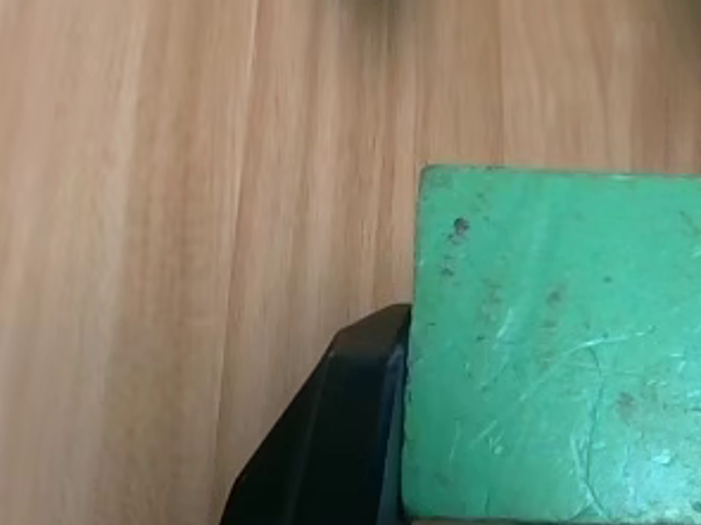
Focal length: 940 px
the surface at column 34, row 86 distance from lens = 206mm.
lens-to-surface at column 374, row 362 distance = 104mm.
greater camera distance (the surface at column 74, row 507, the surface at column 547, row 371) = The surface at column 74, row 507.
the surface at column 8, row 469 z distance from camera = 173mm.
